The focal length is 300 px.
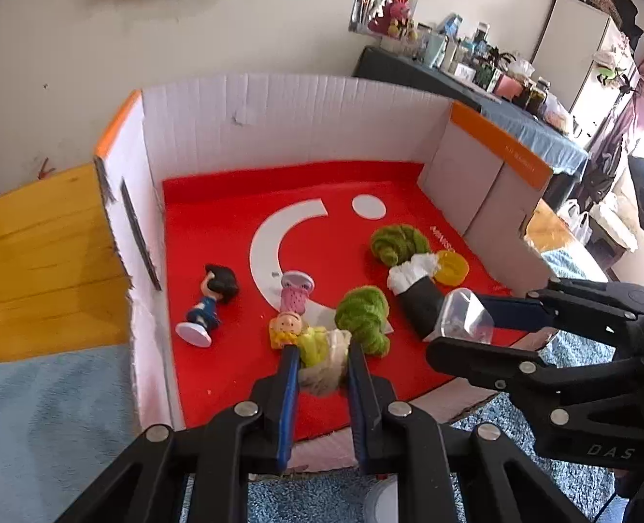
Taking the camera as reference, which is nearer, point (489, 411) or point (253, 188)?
point (489, 411)

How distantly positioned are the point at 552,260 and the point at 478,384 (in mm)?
292

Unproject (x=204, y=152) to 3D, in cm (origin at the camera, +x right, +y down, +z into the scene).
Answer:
(-9.2, -8.6, 20.9)

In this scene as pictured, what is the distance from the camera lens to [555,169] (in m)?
1.065

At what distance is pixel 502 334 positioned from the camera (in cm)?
18.8

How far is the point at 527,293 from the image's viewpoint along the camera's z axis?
0.446ft

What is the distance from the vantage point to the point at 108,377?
0.432 feet

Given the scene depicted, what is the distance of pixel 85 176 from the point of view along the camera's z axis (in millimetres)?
257

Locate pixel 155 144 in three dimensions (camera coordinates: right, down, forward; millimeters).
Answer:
(-123, -89, 184)

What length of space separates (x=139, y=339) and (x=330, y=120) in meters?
0.214

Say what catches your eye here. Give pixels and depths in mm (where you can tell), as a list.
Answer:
- red-floored cardboard box [224,228]: 223 mm
- wooden table [21,257]
- dark-haired figurine [209,300]: 163 mm

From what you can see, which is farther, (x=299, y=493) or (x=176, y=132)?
(x=176, y=132)

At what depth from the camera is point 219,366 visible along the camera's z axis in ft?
0.493

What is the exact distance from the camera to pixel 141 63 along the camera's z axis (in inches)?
29.67

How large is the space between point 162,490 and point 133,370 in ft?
0.217

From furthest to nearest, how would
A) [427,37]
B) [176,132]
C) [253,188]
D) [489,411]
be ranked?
1. [427,37]
2. [253,188]
3. [176,132]
4. [489,411]

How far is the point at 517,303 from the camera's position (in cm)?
13.3

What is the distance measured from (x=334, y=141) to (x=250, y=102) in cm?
8.3
